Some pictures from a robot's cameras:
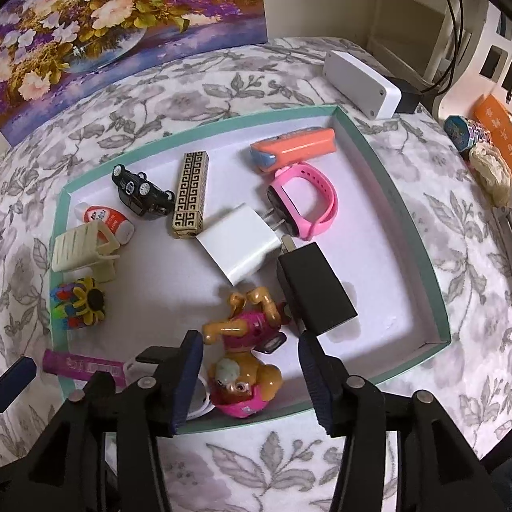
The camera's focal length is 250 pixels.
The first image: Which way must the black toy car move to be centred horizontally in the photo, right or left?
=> right
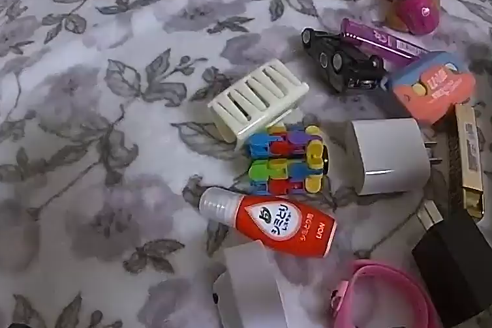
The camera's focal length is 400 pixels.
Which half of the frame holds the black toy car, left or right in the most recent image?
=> right
